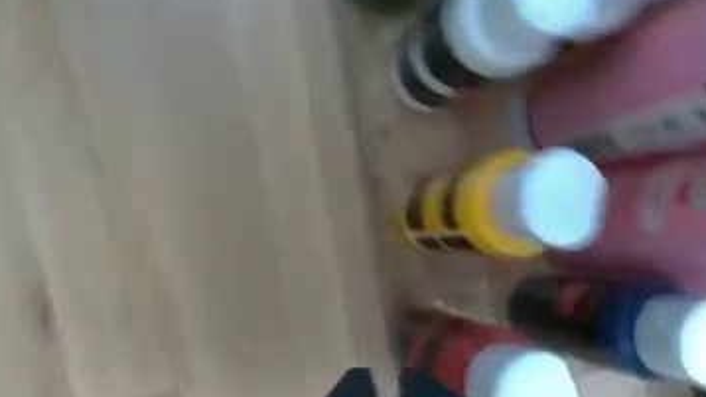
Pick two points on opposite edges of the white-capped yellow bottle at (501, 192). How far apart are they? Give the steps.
True span ≈ 3.3 cm
Edges: (500, 153), (505, 257)
Span in pixels = √((505 - 500)² + (257 - 153)²) = 104 px
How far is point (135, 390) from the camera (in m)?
0.25
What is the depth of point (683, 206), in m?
0.20
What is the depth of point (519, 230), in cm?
18.3
